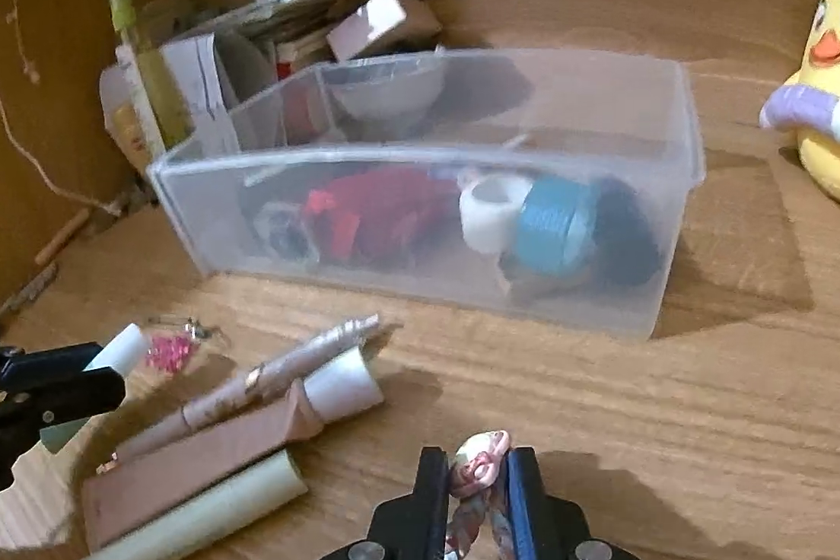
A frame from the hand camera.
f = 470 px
[request] How wide does the hand have to open to take the white tape roll seen at (490, 205)? (in cm) Reply in plain English.
[reply] The true width of the white tape roll seen at (490, 205) is 2.1 cm.
[request] What's the distance from my viewpoint to the white tape roll seen at (490, 205)? (in cm) Reply in plain English.
[reply] In camera coordinates, the white tape roll seen at (490, 205) has a depth of 15.3 cm.
